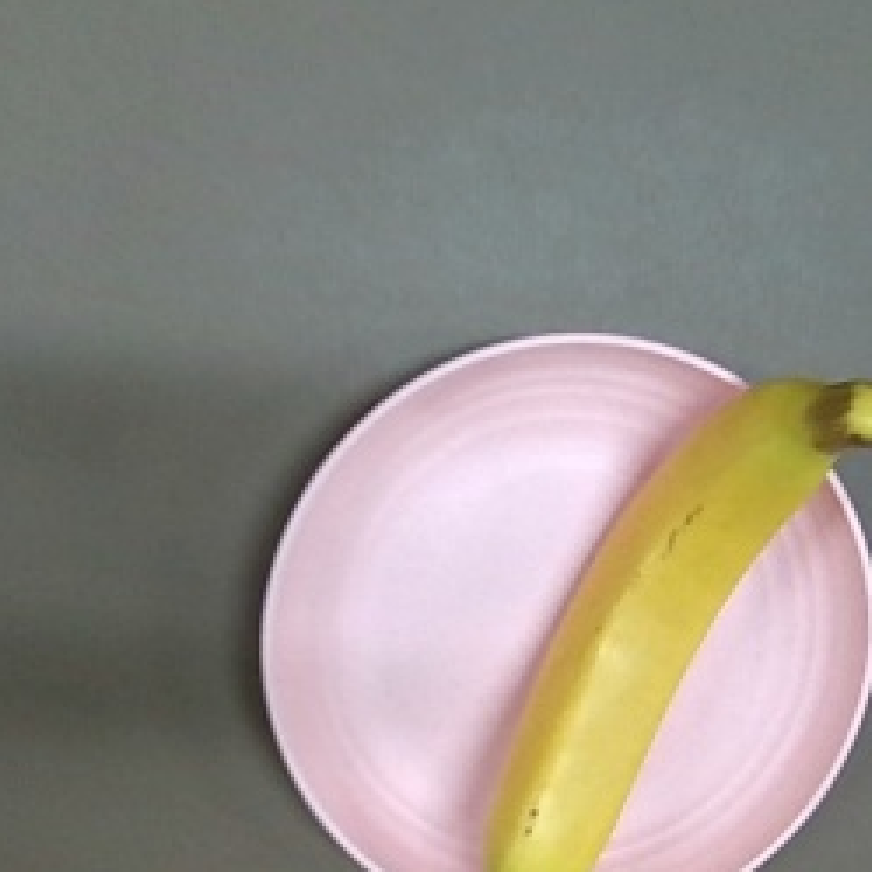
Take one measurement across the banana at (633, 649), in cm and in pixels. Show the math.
Actual size ≈ 17.5 cm
Endpoints: (483, 870), (818, 381)
Apparent size = √((818 - 483)² + (870 - 381)²) = 593 px
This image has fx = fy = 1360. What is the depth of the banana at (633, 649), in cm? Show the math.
Distance = focal length · actual size / apparent size = 1360 · 17.5 / 593 = 40.1 cm
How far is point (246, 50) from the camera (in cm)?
41.4
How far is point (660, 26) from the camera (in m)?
0.417
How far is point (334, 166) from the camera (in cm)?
42.2
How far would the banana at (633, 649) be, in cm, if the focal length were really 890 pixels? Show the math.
Distance = focal length · actual size / apparent size = 890 · 17.5 / 593 = 26.3 cm
